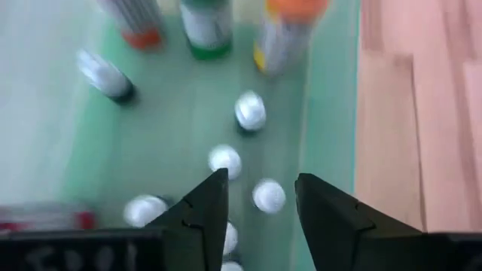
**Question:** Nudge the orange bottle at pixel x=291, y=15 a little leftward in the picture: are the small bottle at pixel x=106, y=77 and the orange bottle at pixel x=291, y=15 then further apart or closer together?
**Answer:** closer together

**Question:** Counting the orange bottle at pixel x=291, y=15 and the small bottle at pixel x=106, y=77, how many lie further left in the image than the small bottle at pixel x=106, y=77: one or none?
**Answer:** none

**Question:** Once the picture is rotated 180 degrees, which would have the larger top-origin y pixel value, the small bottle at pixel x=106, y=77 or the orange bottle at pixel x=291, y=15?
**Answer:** the orange bottle

